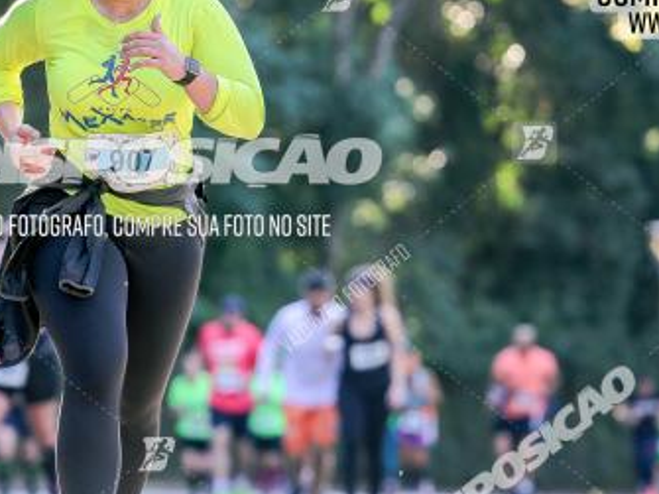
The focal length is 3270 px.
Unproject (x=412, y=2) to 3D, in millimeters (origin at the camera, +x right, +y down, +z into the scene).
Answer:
(1125, -3326, 44650)

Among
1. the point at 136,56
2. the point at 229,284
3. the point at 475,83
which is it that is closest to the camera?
the point at 136,56

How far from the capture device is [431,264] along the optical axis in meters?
44.3

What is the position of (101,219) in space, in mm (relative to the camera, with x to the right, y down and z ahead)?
(-621, -75, 8893)

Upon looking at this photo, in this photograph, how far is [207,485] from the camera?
3487cm

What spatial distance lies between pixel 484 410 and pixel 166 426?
708 centimetres

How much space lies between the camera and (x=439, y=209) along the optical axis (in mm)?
45248

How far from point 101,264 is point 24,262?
0.87 feet

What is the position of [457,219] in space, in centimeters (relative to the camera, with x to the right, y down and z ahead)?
(178, -39, 4580)

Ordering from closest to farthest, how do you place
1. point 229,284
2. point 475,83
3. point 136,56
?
point 136,56 → point 229,284 → point 475,83

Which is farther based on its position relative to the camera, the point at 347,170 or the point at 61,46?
the point at 347,170

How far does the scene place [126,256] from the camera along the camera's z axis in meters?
9.04

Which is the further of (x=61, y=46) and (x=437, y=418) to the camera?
(x=437, y=418)

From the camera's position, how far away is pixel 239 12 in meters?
36.2

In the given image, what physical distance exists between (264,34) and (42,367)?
15.9 m

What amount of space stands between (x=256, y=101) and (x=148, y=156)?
0.34 meters

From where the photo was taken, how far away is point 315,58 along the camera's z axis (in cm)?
4021

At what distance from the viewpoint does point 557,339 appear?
45.0 m

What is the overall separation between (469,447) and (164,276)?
34.6 meters

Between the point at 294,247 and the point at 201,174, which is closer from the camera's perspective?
the point at 201,174

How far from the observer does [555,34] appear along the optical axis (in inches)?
1737

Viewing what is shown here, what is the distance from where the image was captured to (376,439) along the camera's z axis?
21354 millimetres

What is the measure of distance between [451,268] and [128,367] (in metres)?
35.5
